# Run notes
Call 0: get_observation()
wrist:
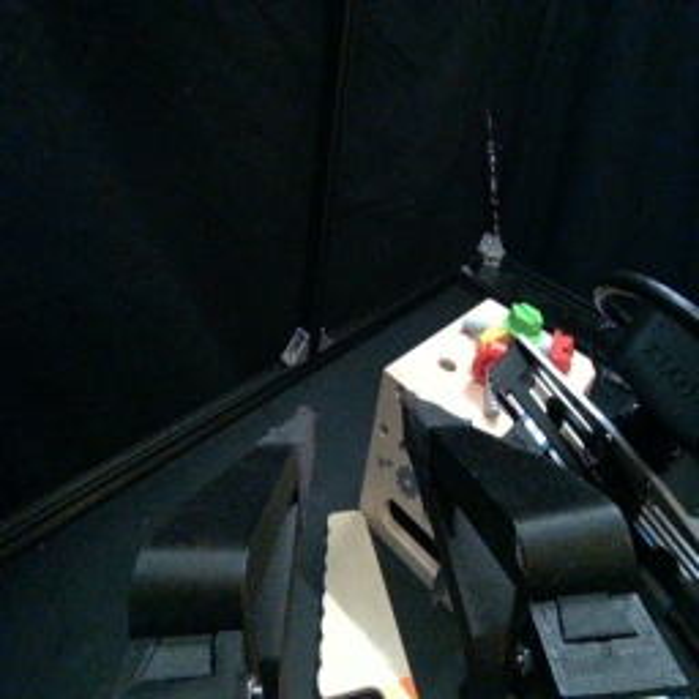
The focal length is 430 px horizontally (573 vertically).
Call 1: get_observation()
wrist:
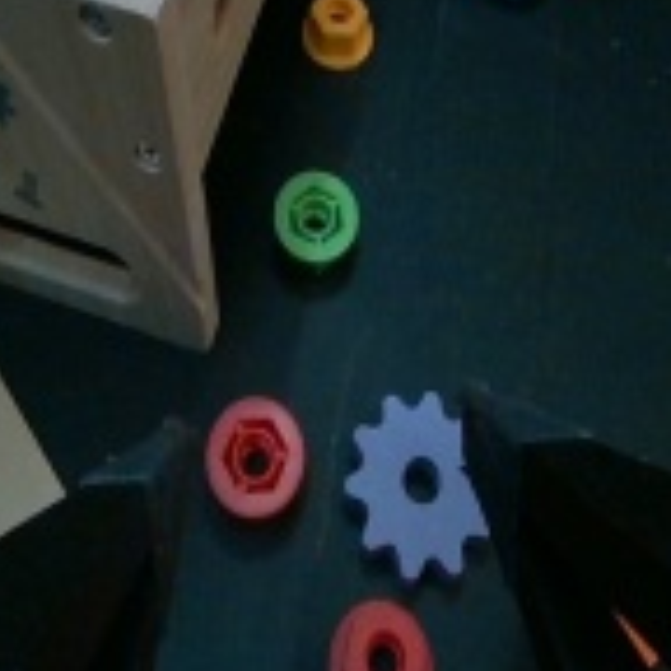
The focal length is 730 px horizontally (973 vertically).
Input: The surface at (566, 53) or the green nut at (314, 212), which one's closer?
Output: green nut at (314, 212)
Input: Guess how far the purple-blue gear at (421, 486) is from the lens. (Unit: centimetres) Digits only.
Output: 24.8
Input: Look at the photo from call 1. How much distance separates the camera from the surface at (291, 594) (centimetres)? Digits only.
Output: 23.4
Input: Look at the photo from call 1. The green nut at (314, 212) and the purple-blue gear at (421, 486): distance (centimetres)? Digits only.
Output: 8.8
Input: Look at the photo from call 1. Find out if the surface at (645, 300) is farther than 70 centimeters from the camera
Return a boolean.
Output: False
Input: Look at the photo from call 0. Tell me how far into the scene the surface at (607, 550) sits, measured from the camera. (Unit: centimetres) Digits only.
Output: 7.2
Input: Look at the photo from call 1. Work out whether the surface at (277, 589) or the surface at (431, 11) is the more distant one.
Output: surface at (431, 11)
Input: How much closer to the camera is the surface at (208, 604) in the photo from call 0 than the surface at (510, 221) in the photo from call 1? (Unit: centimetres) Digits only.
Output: 22.3
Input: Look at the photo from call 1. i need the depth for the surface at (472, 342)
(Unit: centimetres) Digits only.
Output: 27.1
